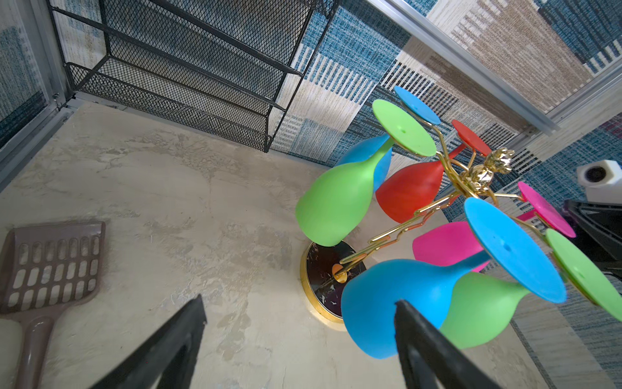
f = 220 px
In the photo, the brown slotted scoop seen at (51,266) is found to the left of the gripper.
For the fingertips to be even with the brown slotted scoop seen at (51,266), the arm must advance 0.140 m.
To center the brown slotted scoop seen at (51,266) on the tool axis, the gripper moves 0.301 m left and 0.112 m down.
